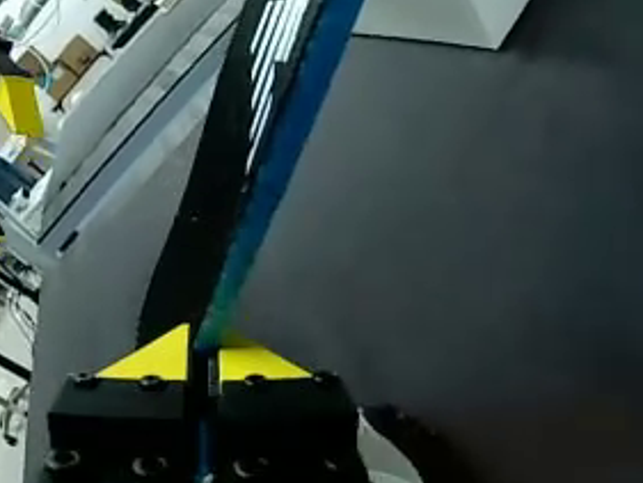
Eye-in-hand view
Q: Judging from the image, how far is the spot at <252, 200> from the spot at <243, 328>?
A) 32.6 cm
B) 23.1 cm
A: A
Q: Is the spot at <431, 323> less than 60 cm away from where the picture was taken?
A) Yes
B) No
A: A
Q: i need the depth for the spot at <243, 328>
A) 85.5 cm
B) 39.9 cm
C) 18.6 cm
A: B
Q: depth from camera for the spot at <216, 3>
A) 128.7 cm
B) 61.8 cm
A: A
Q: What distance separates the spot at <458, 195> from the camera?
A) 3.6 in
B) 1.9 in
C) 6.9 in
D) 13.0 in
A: D
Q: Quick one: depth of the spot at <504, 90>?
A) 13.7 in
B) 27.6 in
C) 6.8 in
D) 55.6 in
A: A
